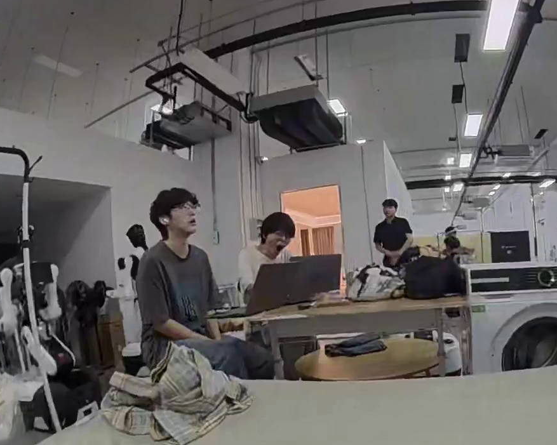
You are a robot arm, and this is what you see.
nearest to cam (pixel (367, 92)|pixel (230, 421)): Pixel (230, 421)
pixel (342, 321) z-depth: 1.41 meters
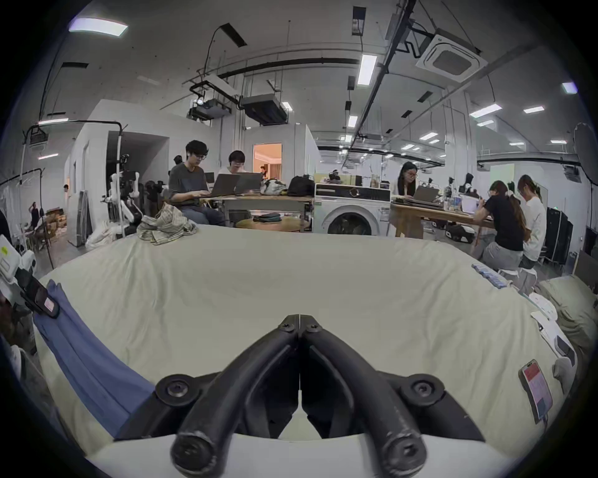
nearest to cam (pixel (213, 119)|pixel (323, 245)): Pixel (323, 245)
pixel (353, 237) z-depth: 0.92 meters
